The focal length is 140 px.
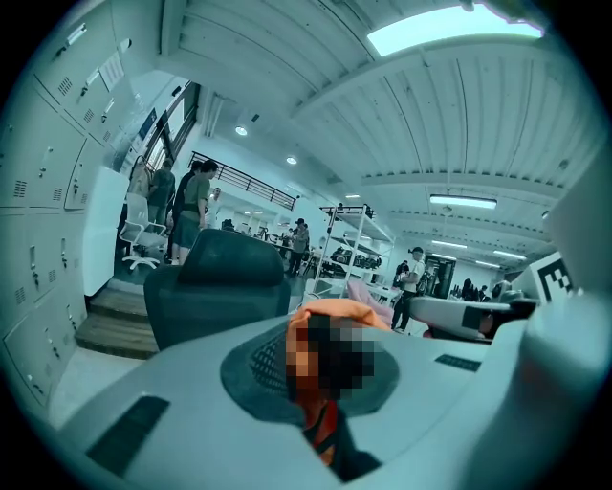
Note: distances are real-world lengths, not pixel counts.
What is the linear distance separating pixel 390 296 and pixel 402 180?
207.2 centimetres

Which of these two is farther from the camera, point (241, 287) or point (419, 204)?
point (419, 204)

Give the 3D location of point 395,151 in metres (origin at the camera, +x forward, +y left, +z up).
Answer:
(1.781, -1.380, 1.434)

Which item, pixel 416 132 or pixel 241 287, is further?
pixel 416 132

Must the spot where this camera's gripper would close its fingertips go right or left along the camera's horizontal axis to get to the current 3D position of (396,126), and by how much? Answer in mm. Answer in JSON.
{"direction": "right", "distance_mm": 1150}

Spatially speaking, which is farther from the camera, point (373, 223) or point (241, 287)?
point (373, 223)

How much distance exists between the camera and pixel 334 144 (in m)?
2.11

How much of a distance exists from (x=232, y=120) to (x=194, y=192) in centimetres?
480.0

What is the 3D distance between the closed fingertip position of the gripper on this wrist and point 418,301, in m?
0.12

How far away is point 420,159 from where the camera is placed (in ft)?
5.55

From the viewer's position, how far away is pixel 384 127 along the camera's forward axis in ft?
4.73

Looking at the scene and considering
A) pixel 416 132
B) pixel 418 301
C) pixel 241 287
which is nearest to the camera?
pixel 418 301

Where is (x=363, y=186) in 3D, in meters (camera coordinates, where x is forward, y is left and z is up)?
(2.826, -1.241, 1.253)

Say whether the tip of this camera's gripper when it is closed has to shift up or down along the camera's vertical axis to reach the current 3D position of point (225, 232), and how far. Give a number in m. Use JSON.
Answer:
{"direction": "up", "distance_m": 0.095}

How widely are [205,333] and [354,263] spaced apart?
2.33m

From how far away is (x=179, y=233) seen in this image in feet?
4.89

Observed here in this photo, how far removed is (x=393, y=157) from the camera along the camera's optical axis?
192.2 cm

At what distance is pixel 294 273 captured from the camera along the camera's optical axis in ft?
12.90

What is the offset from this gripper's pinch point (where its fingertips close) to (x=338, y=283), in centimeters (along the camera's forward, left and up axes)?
(238.1, -59.0, -63.7)

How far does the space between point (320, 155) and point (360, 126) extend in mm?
770

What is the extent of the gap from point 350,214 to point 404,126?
1485 mm

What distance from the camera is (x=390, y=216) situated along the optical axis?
163.54 inches

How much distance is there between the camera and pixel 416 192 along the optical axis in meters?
2.62

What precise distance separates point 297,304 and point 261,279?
6.705 ft

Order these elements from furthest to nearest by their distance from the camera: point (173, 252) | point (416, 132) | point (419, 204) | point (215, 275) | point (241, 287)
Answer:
point (419, 204), point (173, 252), point (416, 132), point (241, 287), point (215, 275)

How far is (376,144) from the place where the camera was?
1807mm

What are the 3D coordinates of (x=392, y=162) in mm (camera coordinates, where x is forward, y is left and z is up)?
(2030, -1469, 1400)
